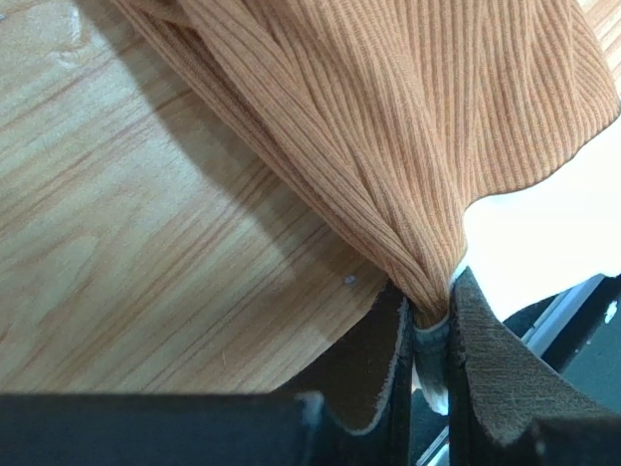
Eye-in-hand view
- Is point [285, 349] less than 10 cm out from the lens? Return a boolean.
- false
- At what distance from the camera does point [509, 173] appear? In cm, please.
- 14.1 cm
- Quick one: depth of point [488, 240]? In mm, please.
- 143 mm
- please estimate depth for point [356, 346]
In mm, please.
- 98 mm
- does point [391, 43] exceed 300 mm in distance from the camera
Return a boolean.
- false
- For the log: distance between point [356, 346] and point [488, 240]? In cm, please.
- 5.8 cm
